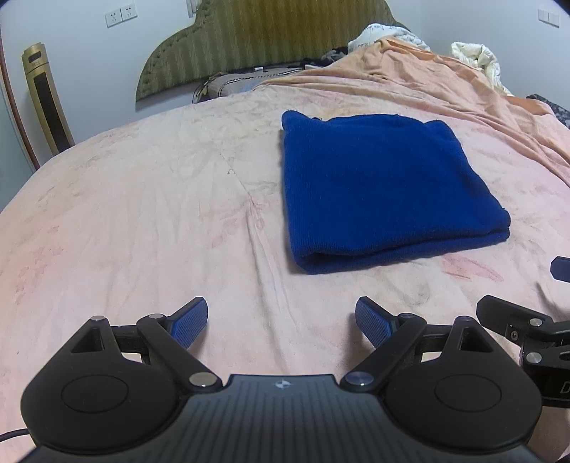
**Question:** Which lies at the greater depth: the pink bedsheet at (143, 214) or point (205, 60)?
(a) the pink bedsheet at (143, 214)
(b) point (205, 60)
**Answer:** b

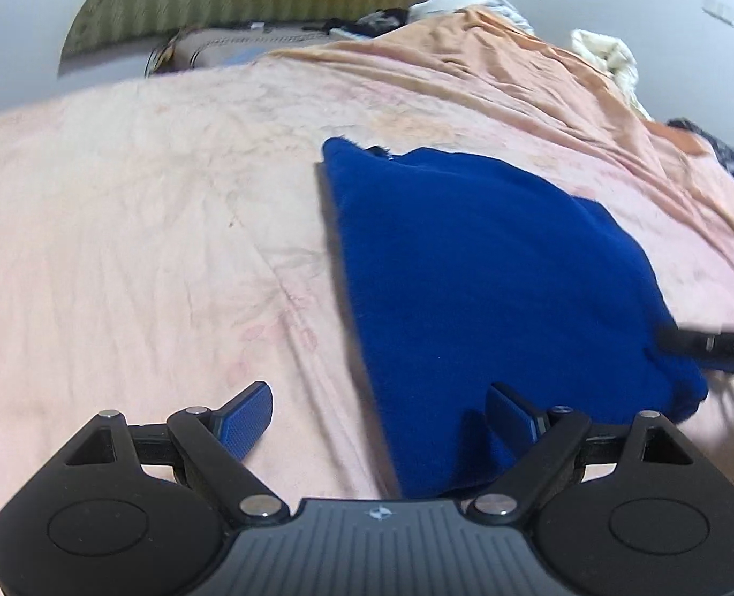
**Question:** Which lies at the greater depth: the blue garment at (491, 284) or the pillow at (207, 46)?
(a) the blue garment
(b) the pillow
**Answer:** b

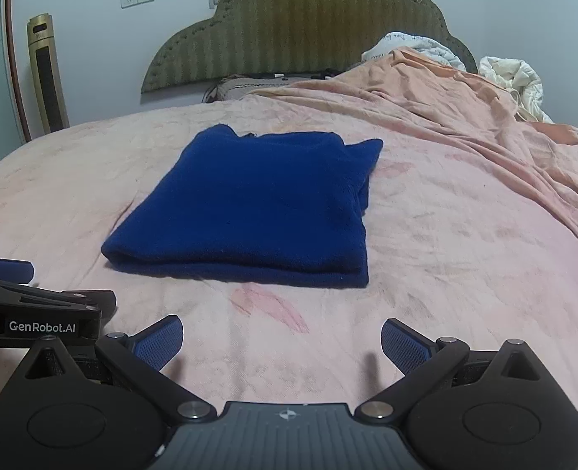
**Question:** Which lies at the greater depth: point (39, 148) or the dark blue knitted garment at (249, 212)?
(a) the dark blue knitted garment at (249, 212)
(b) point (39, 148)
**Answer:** b

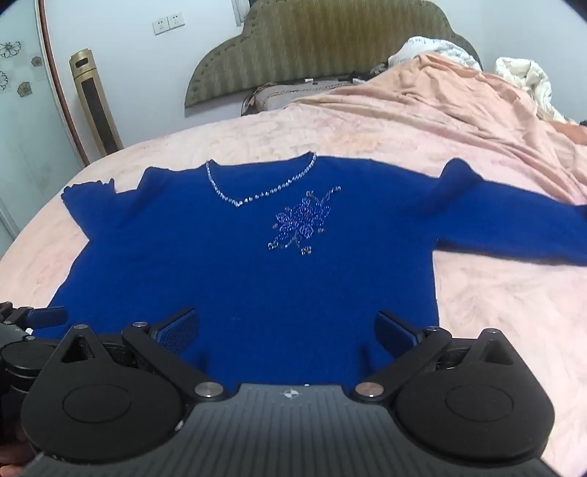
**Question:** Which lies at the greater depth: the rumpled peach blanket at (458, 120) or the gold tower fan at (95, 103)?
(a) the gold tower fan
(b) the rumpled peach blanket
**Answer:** a

